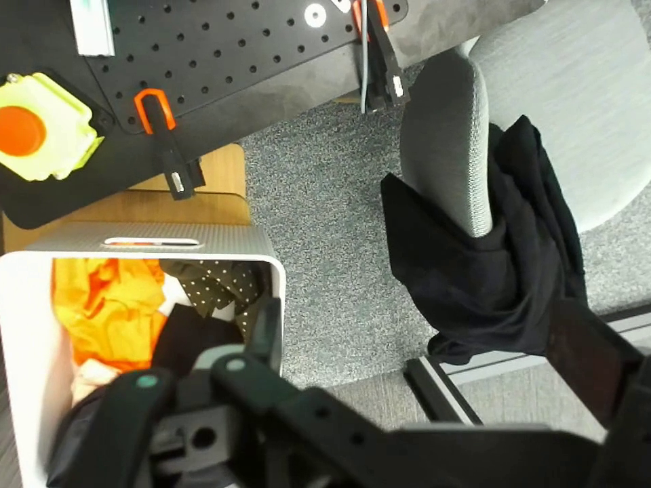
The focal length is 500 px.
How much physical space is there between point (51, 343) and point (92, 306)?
6.7cm

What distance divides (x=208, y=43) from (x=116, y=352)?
43.1 centimetres

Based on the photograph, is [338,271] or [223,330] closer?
[223,330]

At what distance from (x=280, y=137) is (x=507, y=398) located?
3.648 feet

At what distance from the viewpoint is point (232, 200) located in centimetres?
68.1

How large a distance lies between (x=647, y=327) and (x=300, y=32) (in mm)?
1671

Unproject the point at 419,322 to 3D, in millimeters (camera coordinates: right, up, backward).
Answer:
(298, -251, -1580)

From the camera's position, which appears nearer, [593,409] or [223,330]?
[593,409]

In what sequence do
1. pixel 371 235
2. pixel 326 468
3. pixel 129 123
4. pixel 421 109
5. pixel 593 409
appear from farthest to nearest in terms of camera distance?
pixel 371 235 → pixel 421 109 → pixel 129 123 → pixel 593 409 → pixel 326 468

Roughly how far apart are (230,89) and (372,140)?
93.8 centimetres

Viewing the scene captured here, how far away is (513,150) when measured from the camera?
2.568 ft

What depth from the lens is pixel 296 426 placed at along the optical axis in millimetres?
87

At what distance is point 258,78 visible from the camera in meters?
0.493

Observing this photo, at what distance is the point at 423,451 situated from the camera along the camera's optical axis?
0.284ft

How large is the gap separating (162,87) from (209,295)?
0.269 m

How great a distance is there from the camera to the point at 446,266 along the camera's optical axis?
70.2 cm

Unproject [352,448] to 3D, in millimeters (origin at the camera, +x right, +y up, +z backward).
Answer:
(4, -34, -82)

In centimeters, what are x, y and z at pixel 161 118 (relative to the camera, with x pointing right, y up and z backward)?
(-15.7, 12.0, -47.8)

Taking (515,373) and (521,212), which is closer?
(521,212)

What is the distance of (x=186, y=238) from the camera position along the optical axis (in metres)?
0.567

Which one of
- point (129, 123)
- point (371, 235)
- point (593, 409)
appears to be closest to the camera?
point (593, 409)

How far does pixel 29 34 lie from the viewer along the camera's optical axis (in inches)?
17.79

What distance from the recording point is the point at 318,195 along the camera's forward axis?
1421 millimetres
